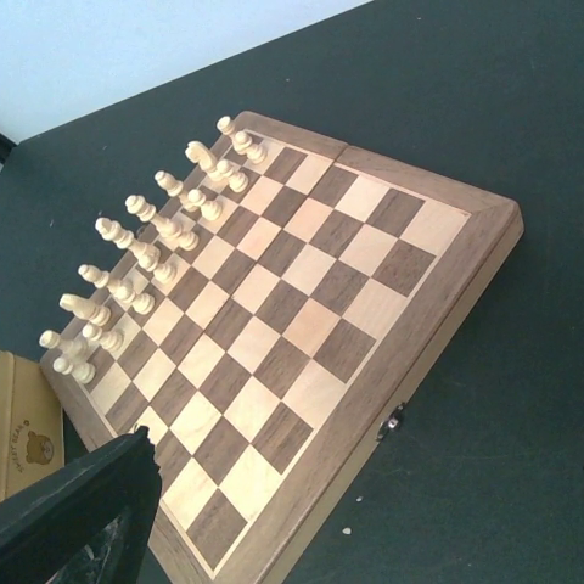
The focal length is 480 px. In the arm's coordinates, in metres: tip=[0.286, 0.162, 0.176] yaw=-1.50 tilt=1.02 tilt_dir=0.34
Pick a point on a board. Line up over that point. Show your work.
Board: pixel (316, 301)
Spot straight below the gripper: (504, 518)
Error right in the picture: about -0.096 m
Error up in the picture: about 0.127 m
Picture right, in the arm's axes = (cos(yaw), sin(yaw)) = (cos(-1.50), sin(-1.50)) = (0.071, -0.997)
Picture up, in the arm's axes = (-sin(yaw), cos(yaw)) = (0.997, 0.071)
Move = error right * picture right + error up * picture up = -0.096 * (0.071, -0.997) + 0.127 * (0.997, 0.071) = (0.120, 0.105) m
Target = tip + move = (0.286, 0.162) + (0.120, 0.105) = (0.406, 0.267) m
Length of the move = sqrt(0.120^2 + 0.105^2) = 0.159 m
Lined up to begin with (within 0.02 m)? 0.159 >= 0.02, so no
